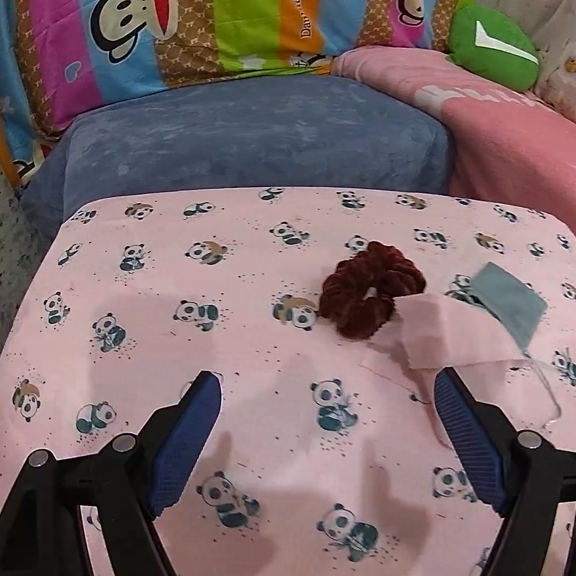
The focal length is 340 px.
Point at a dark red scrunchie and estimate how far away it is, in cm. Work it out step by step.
Location: (382, 269)
Endpoints: (342, 260), (390, 317)
Size in pixels = √((390 − 342)² + (317 − 260)²) = 75 px
Physical size ≈ 5.6 cm
Distance = focal length × physical size / size in pixels = 340 × 5.6 / 75 = 25.4 cm
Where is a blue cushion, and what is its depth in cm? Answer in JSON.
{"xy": [267, 131], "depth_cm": 47.5}
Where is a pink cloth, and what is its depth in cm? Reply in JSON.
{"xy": [483, 114], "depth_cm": 55.1}
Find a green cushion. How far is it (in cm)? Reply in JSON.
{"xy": [486, 42], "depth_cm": 80.3}
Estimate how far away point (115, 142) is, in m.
0.403
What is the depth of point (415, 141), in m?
0.576
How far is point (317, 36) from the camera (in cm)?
67.0
